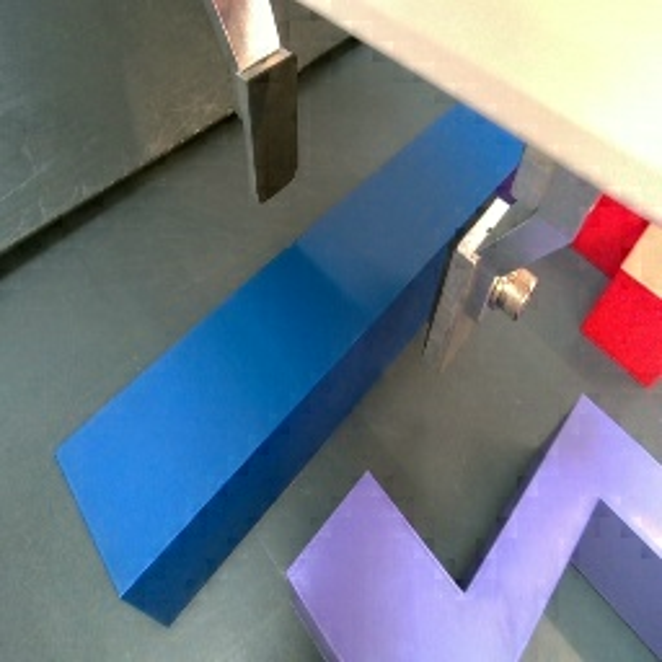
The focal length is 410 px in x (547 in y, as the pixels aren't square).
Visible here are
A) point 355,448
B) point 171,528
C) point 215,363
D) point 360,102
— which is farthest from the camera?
point 360,102

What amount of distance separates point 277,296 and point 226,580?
2.73 inches

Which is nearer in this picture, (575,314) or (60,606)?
(60,606)

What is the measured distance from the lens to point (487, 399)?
158mm

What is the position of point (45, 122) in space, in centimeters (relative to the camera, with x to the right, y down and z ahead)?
(-12.4, -7.1, 17.8)

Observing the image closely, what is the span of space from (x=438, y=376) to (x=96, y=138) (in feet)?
0.58

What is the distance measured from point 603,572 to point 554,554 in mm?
34

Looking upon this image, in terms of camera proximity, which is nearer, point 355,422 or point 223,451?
point 223,451

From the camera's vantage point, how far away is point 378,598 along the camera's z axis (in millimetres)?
98

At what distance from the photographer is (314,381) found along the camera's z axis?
11.8 centimetres

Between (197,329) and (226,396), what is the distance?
0.82 inches

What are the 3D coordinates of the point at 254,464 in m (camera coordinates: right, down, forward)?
(-0.019, 0.027, 0.112)

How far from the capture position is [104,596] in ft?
0.41

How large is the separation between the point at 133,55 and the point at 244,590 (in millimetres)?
190

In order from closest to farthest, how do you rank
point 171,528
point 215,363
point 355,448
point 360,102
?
point 171,528
point 215,363
point 355,448
point 360,102

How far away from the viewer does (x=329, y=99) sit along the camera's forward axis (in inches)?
9.79

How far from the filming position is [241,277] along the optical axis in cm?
18.3

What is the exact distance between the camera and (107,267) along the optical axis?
0.18 m

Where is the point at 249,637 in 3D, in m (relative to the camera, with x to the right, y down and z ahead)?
(-0.022, 0.068, 0.120)

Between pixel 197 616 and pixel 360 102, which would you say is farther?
pixel 360 102

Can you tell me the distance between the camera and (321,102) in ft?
0.81

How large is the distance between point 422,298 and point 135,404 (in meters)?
0.10

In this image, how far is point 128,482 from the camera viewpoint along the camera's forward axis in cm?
10.4
